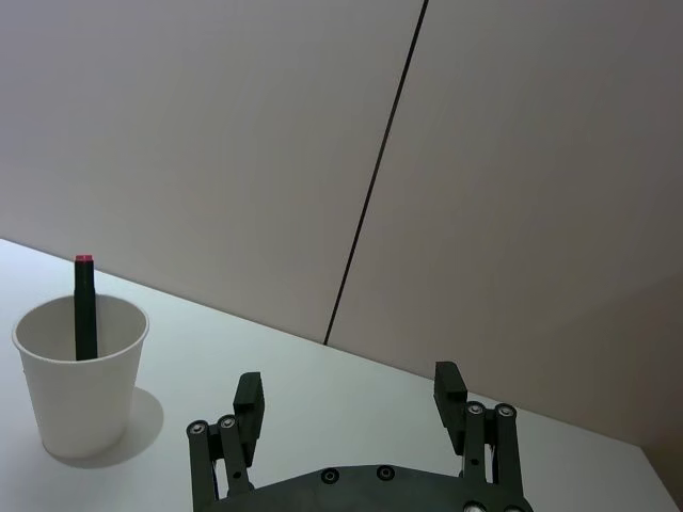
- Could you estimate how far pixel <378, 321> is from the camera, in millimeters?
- 497 millimeters
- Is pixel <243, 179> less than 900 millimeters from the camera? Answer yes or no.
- yes
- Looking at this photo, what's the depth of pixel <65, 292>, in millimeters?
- 498 millimeters
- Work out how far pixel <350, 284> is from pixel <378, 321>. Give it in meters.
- 0.056 meters
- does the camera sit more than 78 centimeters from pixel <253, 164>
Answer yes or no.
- no
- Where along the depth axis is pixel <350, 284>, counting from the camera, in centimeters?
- 48.7 centimeters
